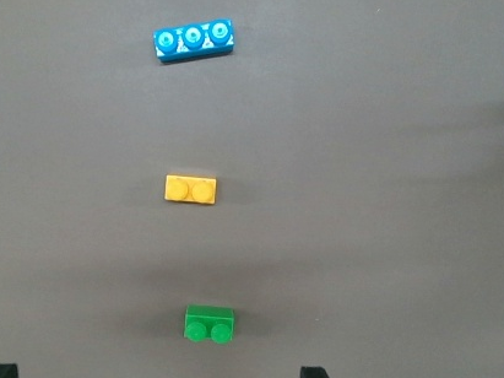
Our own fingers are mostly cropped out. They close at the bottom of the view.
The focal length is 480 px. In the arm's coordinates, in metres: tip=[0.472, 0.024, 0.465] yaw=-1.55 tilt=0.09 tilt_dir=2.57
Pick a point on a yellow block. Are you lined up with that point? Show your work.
Yellow block: at (183, 188)
Spot straight below the gripper: (201, 189)
Gap right in the image ~ -0.022 m
Gap up in the image ~ 0.001 m
Image right, in the arm's axes = (cos(yaw), sin(yaw)) = (cos(-1.55), sin(-1.55)) = (0.021, -1.000)
Image up, in the arm's axes = (-sin(yaw), cos(yaw)) = (1.000, 0.021)
Move = gap right * image right + gap up * image up = -0.022 * (0.021, -1.000) + 0.001 * (1.000, 0.021) = (0.001, 0.022) m
Goal = tip + move = (0.472, 0.024) + (0.001, 0.022) = (0.473, 0.046) m
Distance to move = sqrt(0.001**2 + 0.022**2) = 0.022 m
Lined up (within 0.02 m)? 0.022 >= 0.02, so no
